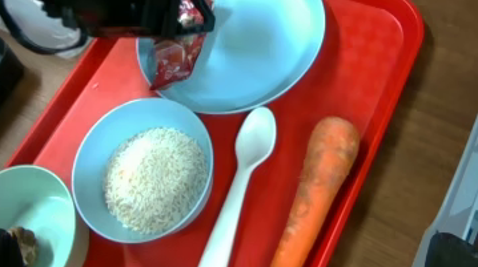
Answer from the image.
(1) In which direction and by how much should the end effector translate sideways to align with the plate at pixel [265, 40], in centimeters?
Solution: 4.1 to the right
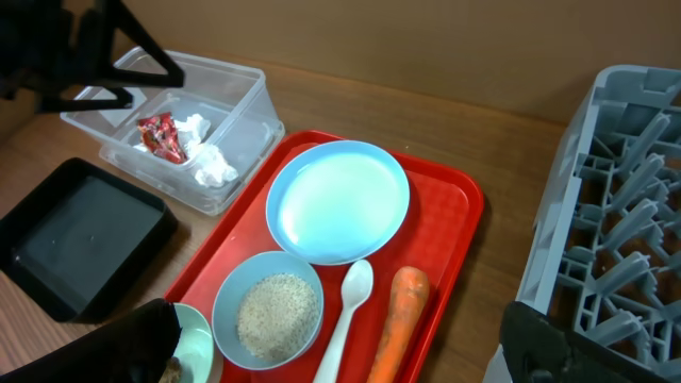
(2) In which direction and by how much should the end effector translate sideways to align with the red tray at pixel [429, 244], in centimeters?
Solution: 10.4 to the right
